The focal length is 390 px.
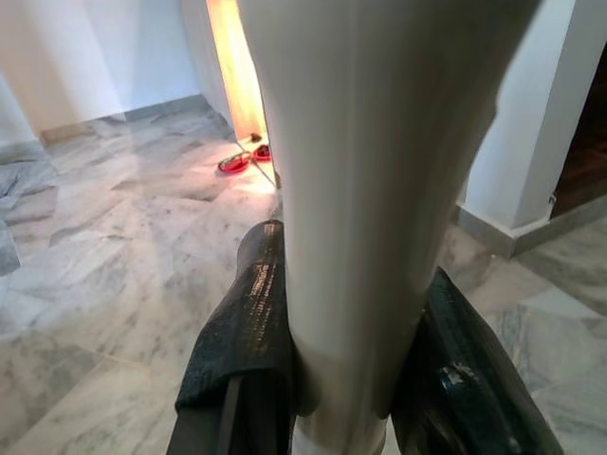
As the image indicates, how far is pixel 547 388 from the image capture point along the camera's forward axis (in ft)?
2.83

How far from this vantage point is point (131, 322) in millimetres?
1144

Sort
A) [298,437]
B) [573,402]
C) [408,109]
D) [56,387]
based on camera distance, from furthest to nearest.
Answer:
[56,387], [573,402], [298,437], [408,109]

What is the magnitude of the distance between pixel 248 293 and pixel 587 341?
45.23 inches

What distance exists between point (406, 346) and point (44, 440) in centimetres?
113.9

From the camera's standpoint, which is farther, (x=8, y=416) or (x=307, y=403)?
(x=8, y=416)

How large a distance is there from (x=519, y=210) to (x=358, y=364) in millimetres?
1216

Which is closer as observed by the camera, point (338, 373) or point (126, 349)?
point (338, 373)

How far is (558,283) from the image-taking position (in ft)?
3.56

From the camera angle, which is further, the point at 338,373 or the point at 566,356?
the point at 566,356

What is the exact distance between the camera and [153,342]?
107.5cm

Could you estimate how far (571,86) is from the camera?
3.082 feet

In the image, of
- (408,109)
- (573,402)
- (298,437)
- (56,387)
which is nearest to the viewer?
(408,109)

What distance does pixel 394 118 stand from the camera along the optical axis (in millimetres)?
53

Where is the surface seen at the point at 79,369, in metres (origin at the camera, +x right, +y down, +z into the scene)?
(-0.616, 0.384, 1.028)

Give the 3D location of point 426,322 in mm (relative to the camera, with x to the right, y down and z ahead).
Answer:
(19, 15, 61)

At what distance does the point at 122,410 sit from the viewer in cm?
92.1

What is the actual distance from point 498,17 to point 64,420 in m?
1.17

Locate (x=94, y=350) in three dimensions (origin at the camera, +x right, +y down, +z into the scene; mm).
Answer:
(-601, 348, 1076)

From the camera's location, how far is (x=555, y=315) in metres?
1.00

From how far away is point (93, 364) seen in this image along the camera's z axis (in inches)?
40.85

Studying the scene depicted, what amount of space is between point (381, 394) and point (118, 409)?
1.06m

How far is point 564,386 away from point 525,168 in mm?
549
